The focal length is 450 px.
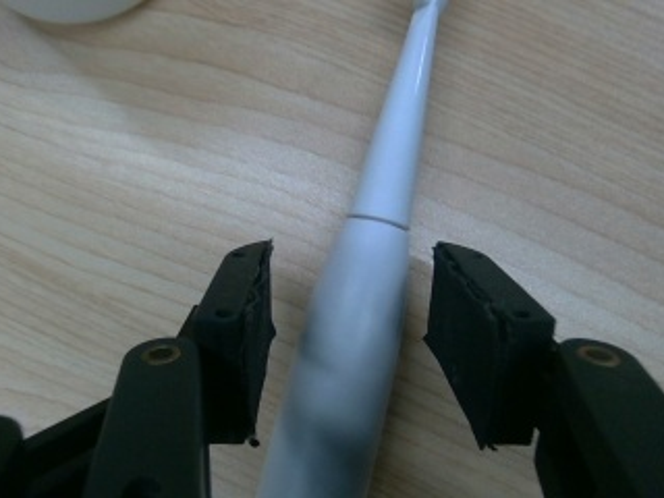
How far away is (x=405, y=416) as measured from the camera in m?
0.117

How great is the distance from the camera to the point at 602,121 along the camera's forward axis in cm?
12.3

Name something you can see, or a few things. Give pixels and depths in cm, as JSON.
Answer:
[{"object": "grey-white handle", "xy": [343, 343], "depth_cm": 9.9}]

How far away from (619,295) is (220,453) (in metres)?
0.111

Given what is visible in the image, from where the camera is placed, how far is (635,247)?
0.119 meters

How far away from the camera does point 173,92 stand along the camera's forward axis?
12.8cm

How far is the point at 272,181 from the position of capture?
0.408 ft

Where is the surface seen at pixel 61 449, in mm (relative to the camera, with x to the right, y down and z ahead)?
(-37, 28, 60)

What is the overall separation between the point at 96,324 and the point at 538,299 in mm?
119

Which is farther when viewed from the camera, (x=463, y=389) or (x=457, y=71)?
(x=457, y=71)

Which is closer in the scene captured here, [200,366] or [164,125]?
[200,366]

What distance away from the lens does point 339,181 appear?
0.406 feet

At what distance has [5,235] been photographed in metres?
0.125

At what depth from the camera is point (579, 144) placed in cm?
12.2

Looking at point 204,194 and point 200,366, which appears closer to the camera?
point 200,366

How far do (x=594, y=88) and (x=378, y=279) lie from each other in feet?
0.267

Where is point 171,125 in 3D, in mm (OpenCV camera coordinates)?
(-46, -35, 127)

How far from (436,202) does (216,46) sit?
0.077 meters
